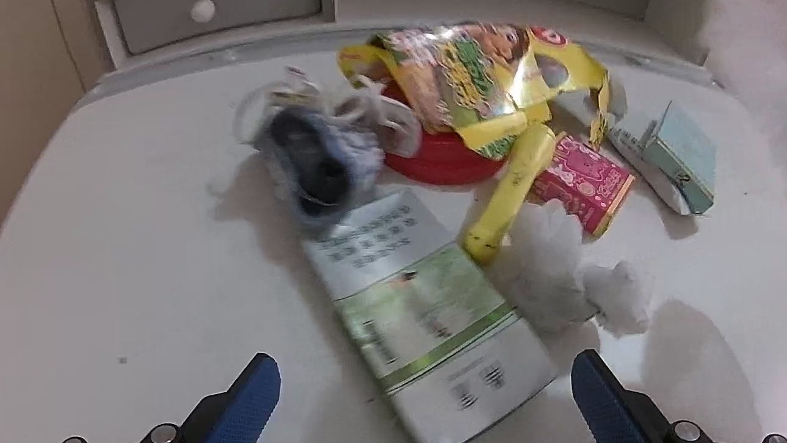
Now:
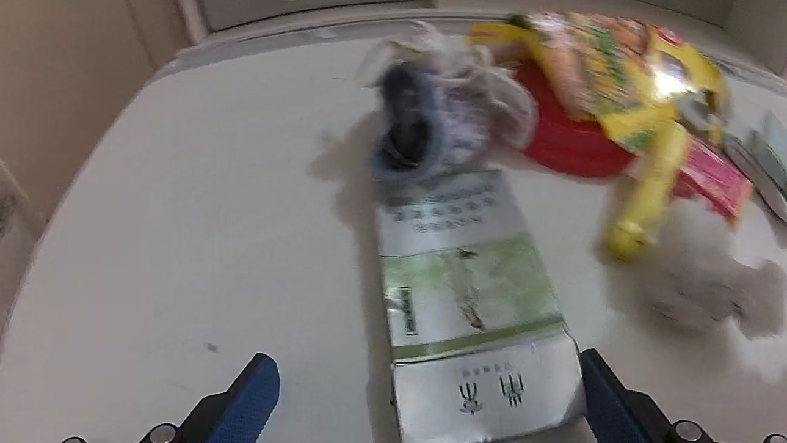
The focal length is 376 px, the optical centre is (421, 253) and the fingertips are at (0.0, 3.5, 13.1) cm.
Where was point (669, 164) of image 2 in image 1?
[530, 166]
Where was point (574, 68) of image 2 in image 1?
[431, 83]
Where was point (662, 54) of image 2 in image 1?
[538, 57]
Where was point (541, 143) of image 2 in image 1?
[413, 158]
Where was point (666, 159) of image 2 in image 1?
[526, 162]
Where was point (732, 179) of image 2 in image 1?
[611, 176]
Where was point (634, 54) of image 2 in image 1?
[503, 60]
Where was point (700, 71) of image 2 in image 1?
[582, 69]
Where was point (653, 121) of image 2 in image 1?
[520, 126]
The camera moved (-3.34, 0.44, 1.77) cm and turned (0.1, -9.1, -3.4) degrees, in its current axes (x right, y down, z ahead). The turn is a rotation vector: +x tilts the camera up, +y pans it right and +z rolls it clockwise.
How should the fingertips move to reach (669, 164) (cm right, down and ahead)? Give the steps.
Same point in image 1: (530, 166)
Lens distortion: too large to triangulate
Estimated depth: about 14.3 cm
Right of the camera: about 11.5 cm
Down from the camera: about -4.1 cm
From the fingertips = (right, down, depth) - fingertips = (11.5, -4.1, 14.3) - (0.0, 3.5, 13.1) = (11.5, -7.6, 1.2) cm
If I closed now, would that point be between the fingertips? no
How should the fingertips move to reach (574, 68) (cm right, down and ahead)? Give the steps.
Same point in image 1: (431, 83)
Lens distortion: too large to triangulate
Estimated depth: about 14.5 cm
Right of the camera: about 6.9 cm
Down from the camera: about -8.3 cm
From the fingertips = (right, down, depth) - fingertips = (6.9, -8.3, 14.5) - (0.0, 3.5, 13.1) = (6.9, -11.8, 1.4) cm
If I closed now, would that point be between the fingertips? no
